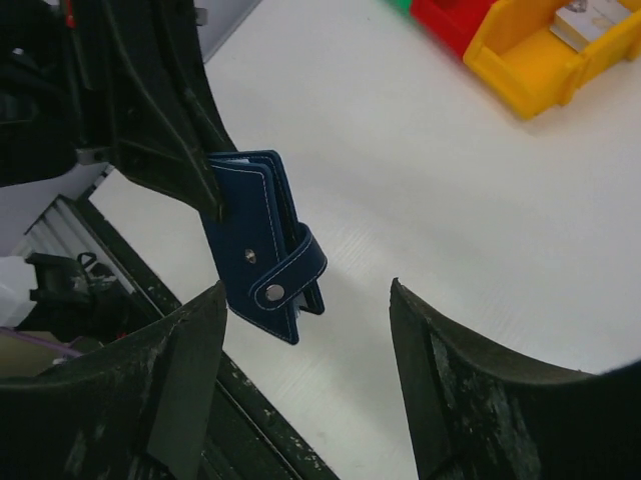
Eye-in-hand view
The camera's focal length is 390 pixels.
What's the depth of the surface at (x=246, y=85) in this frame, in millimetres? Around 632 millimetres
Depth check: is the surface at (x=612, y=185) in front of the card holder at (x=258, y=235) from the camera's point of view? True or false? False
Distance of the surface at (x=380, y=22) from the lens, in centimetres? Around 58.5 centimetres
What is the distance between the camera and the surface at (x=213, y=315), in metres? Around 0.130 metres
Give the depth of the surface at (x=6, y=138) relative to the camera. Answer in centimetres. Around 21.5 centimetres
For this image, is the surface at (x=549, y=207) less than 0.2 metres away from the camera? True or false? False
